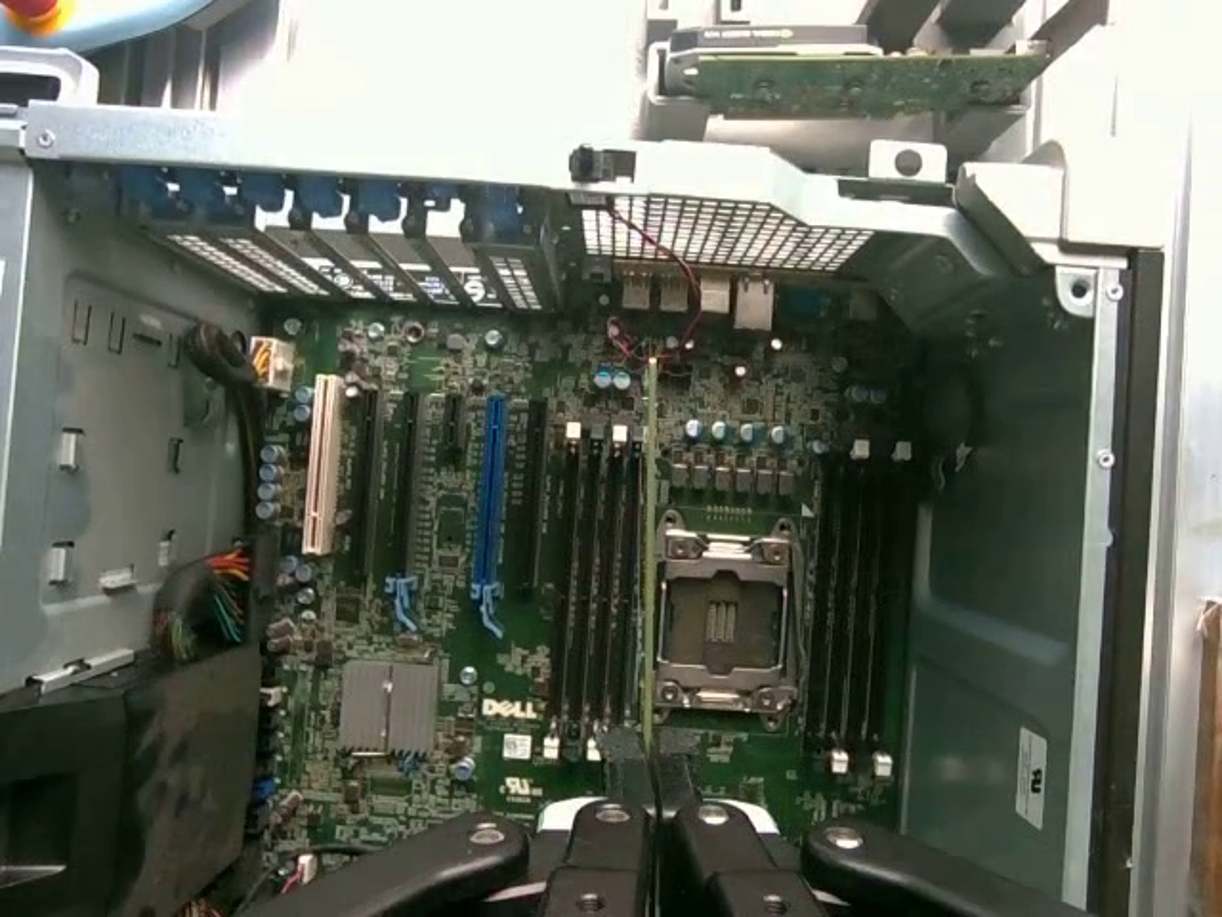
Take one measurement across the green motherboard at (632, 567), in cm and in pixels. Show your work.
Real size ≈ 30.5 cm
Opposite edges: (278, 577), (910, 560)
Apparent size = sqrt((910 - 278)^2 + (577 - 560)^2) = 632 px
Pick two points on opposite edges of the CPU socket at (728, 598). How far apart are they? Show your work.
Real size ≈ 8.3 cm
Opposite edges: (721, 710), (732, 536)
Apparent size = sqrt((732 - 721)^2 + (710 - 536)^2) = 174 px
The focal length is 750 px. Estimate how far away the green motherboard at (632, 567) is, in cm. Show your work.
Depth = focal length * real size / apparent size = 750 * 30.5 / 632 = 36.2 cm
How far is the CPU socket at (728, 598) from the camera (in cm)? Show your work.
Depth = focal length * real size / apparent size = 750 * 8.3 / 174 = 35.8 cm
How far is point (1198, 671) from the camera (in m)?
0.385
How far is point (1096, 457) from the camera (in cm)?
22.1
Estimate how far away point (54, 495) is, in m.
0.245
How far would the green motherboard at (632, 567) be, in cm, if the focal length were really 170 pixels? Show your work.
Depth = focal length * real size / apparent size = 170 * 30.5 / 632 = 8.2 cm
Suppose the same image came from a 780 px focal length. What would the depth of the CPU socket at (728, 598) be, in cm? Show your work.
Depth = focal length * real size / apparent size = 780 * 8.3 / 174 = 37.2 cm
